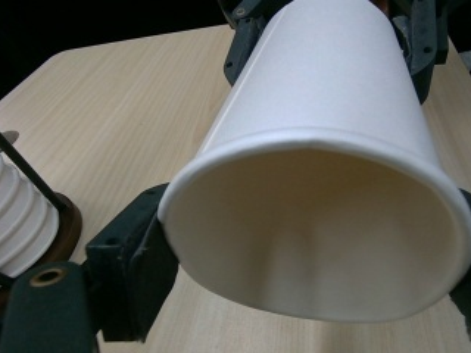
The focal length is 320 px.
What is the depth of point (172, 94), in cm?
36.8
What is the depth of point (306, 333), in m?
0.17
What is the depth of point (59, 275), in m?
0.06
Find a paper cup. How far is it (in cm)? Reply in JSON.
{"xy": [315, 218], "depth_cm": 10.4}
